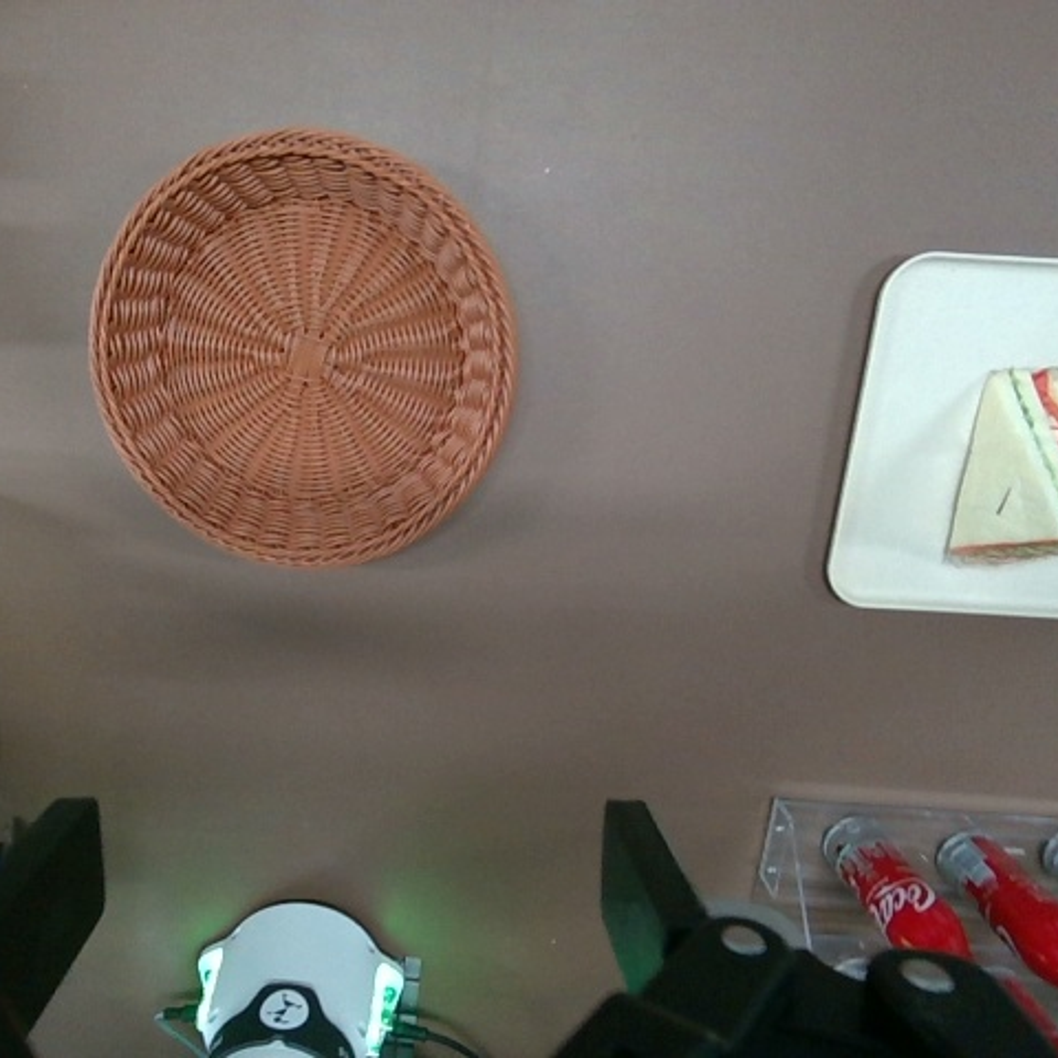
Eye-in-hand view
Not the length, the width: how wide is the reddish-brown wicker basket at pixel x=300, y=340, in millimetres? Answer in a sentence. To fit around the reddish-brown wicker basket at pixel x=300, y=340, the fingers should spread 290 mm.
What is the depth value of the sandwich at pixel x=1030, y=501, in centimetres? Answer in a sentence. The sandwich at pixel x=1030, y=501 lies at roughly 60.2 cm from the camera.
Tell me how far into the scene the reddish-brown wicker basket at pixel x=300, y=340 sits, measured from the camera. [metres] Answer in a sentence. From the viewpoint of this photo, the reddish-brown wicker basket at pixel x=300, y=340 is 0.621 m away.
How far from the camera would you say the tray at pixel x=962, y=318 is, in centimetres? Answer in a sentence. The camera is separated from the tray at pixel x=962, y=318 by 61.0 cm.
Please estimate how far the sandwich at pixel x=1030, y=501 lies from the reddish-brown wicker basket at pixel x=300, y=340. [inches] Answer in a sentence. A straight line from the sandwich at pixel x=1030, y=501 to the reddish-brown wicker basket at pixel x=300, y=340 would be 21.0 in long.
